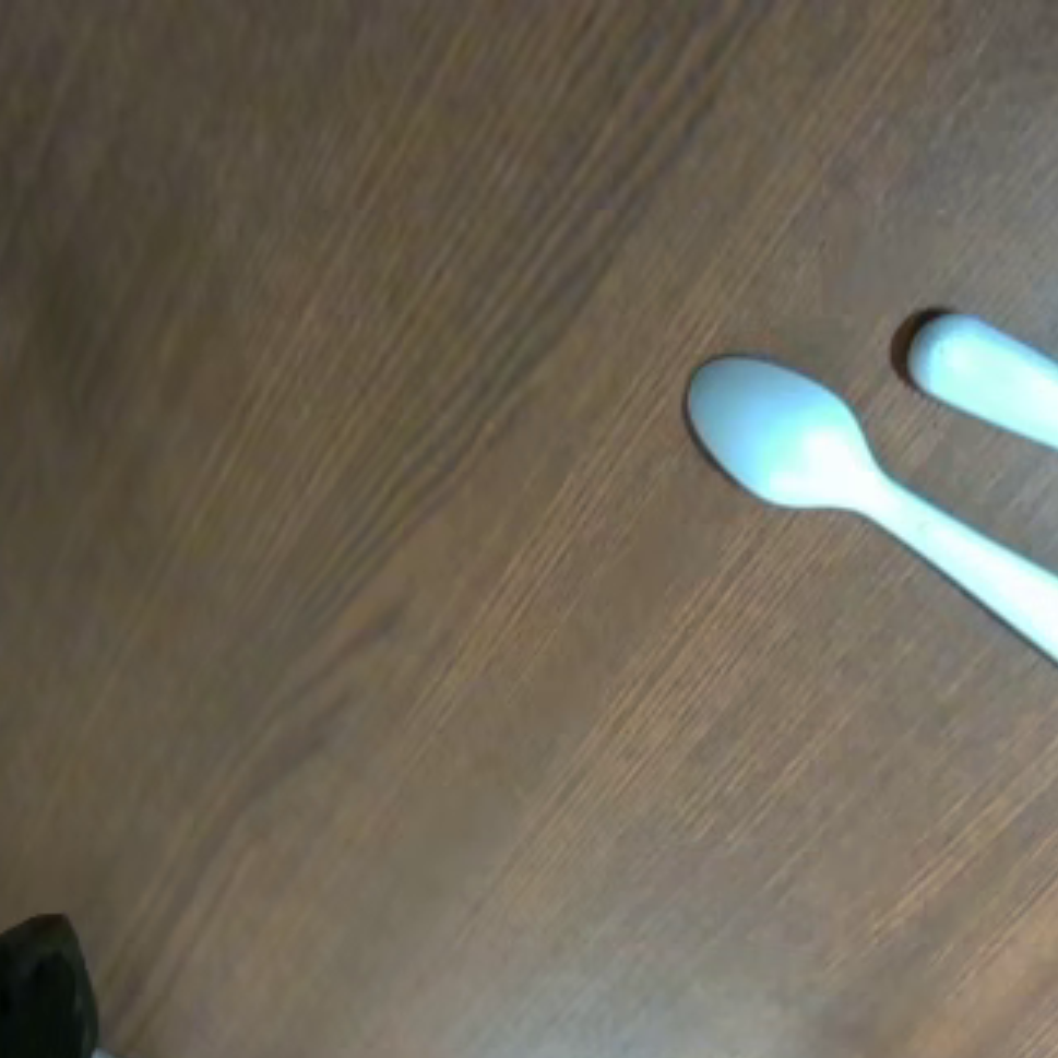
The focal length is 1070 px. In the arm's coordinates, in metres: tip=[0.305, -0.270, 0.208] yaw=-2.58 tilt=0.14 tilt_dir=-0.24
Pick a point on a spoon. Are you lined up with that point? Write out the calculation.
Spoon: at (777, 427)
Where the gripper would land: (683, 463)
Gap right in the picture ≈ 0.025 m
Gap up in the picture ≈ 0.013 m
Picture right, in the arm's axes = (cos(yaw), sin(yaw)) = (cos(-2.58), sin(-2.58)) = (-0.846, -0.533)
Picture up, in the arm's axes = (-sin(yaw), cos(yaw)) = (0.533, -0.846)
Move = gap right × picture right + gap up × picture up = 0.025 × (-0.846, -0.533) + 0.013 × (0.533, -0.846) = (-0.014, -0.024) m
Goal = tip + move = (0.305, -0.270) + (-0.014, -0.024) = (0.291, -0.294) m
Length of the move = √((-0.014)² + (-0.024)²) = 0.028 m
Lined up (within 0.02 m)? 0.028 ≥ 0.02, so no
